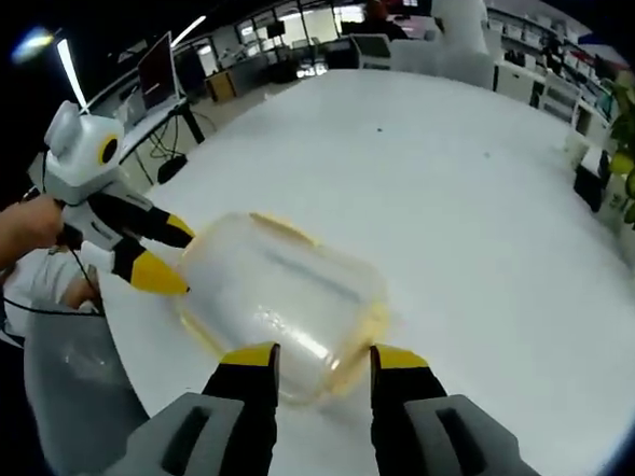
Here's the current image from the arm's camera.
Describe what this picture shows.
A gripper with yellow-tipped black fingers is at a translucent container on a white table, with a second hand-held gripper on the left and an office-like room in the background.

distance from camera to the spot at pixel (x=378, y=205)? Roughly is fine.
276 mm

Between the spot at pixel (x=383, y=148) and the spot at pixel (x=455, y=406), which is further from where the shot was taken?
the spot at pixel (x=383, y=148)

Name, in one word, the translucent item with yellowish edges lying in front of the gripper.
Container

How much extra depth does the spot at pixel (x=316, y=155) have over the white table at (x=472, y=190)? Roughly is fine.
114 mm

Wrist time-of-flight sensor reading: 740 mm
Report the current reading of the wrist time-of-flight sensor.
The wrist time-of-flight sensor reads 740 mm.

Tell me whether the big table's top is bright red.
No, the top of the big table is white.

How far does the spot at pixel (x=378, y=205) sit from the spot at pixel (x=455, y=406)? Roughly is fine.
250 mm

